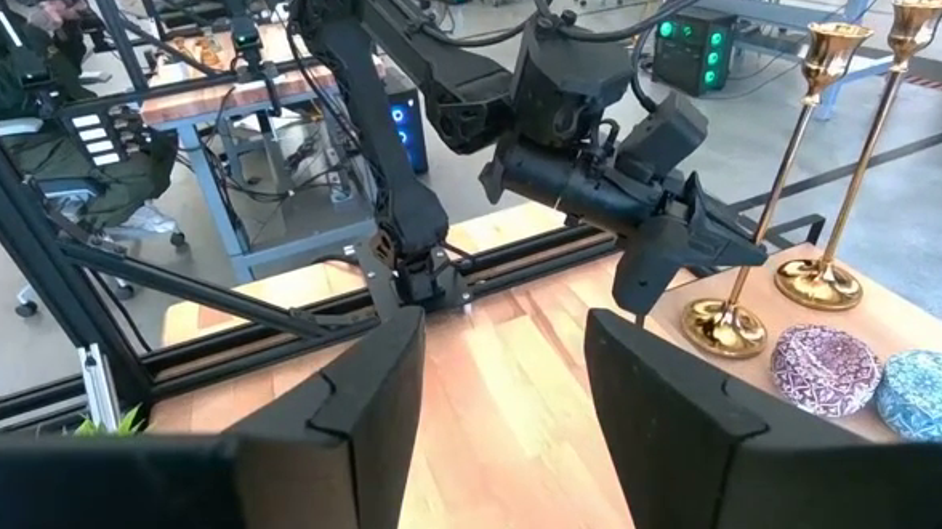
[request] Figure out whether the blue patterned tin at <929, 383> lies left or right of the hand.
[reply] right
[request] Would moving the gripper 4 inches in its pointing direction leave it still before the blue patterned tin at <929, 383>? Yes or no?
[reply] yes
